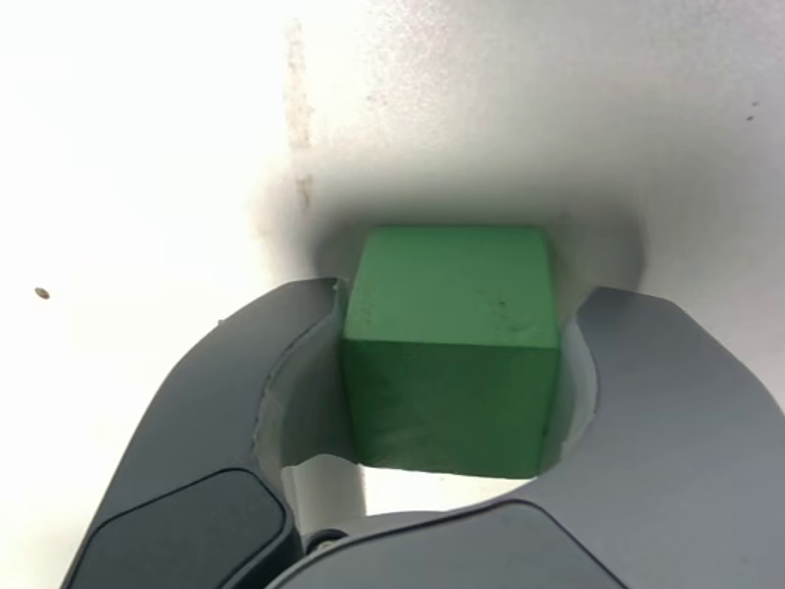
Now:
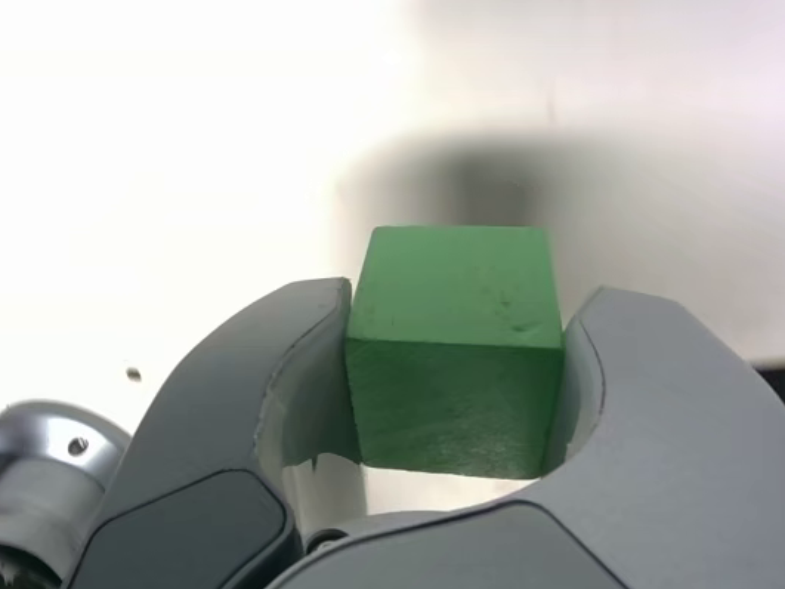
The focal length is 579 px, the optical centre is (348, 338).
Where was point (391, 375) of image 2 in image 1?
moved
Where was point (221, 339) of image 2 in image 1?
on the gripper
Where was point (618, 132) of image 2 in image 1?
out of view
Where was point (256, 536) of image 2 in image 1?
on the gripper
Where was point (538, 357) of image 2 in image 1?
on the gripper
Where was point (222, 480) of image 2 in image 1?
on the gripper
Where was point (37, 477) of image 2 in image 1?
out of view
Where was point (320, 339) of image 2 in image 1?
moved
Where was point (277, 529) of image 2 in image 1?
on the gripper
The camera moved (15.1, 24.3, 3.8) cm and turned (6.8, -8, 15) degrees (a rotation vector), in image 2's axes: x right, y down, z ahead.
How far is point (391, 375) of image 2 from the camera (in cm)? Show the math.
In image 1: it moved, so can't triangulate
Depth ≈ 10.6 cm
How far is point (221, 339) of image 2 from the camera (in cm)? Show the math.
In image 1: it moves with the camera, so can't triangulate
Depth ≈ 9.8 cm
